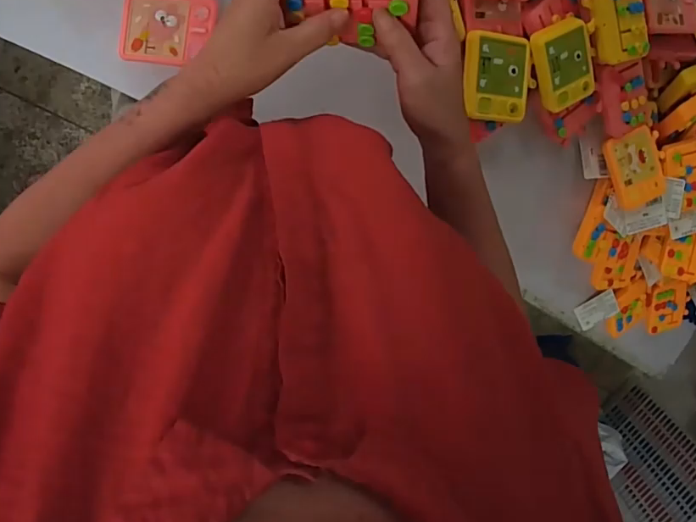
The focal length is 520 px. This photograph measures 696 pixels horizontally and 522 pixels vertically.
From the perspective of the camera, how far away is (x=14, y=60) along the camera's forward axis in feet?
3.38

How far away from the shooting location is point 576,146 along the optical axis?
0.69m

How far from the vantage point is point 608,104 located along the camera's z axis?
0.64m

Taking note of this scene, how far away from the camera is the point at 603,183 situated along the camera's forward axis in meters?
0.72

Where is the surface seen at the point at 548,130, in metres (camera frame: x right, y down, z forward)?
(0.288, -0.170, 0.674)

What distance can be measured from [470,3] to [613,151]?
0.969ft

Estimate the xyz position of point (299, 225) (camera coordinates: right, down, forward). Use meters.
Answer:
(-0.024, -0.018, 0.257)

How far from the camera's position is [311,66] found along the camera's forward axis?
26.13 inches

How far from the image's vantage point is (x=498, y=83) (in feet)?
1.91

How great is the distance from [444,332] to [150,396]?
0.14 metres

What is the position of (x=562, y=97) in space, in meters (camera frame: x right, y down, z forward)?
(0.283, -0.193, 0.600)

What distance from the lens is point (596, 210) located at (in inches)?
27.65

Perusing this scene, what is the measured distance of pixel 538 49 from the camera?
1.834 ft

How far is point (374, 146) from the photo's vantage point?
13.10 inches

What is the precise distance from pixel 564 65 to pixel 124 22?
525 millimetres
